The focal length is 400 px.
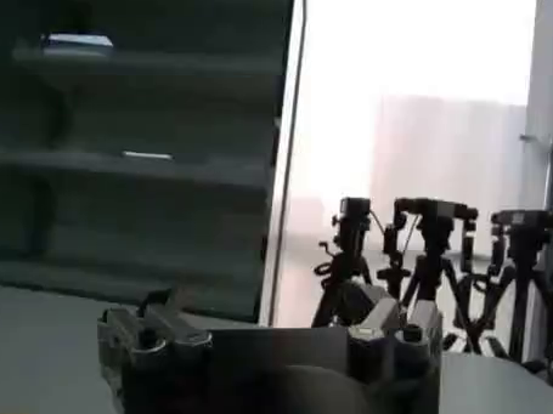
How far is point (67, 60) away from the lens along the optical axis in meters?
1.257

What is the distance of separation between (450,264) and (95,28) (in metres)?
1.616

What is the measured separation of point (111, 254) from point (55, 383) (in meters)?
1.214

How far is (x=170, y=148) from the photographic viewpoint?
155.8 centimetres

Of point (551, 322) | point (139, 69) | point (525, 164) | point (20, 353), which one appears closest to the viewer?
point (20, 353)

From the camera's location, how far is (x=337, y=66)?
169.7 centimetres

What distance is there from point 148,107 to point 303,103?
0.625m

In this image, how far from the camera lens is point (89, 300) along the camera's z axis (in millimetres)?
694

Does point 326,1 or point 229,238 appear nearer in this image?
point 229,238

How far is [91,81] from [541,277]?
63.55 inches

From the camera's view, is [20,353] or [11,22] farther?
[11,22]

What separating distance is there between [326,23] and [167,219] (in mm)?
1046

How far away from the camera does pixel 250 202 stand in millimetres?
1490

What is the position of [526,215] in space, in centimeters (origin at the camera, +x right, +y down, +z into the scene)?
(73.8, 2.6, 121.8)

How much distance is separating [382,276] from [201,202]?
2.302ft

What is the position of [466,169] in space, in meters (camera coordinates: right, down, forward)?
(0.766, -0.152, 1.666)

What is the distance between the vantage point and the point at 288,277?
160.3 centimetres

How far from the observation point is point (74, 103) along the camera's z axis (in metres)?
1.596

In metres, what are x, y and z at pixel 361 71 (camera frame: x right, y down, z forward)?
(0.351, -0.565, 1.695)

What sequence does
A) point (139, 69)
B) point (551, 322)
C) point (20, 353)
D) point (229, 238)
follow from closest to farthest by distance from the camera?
1. point (20, 353)
2. point (551, 322)
3. point (139, 69)
4. point (229, 238)

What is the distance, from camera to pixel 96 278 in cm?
121.6

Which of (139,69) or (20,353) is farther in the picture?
(139,69)

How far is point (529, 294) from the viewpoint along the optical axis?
124.9cm
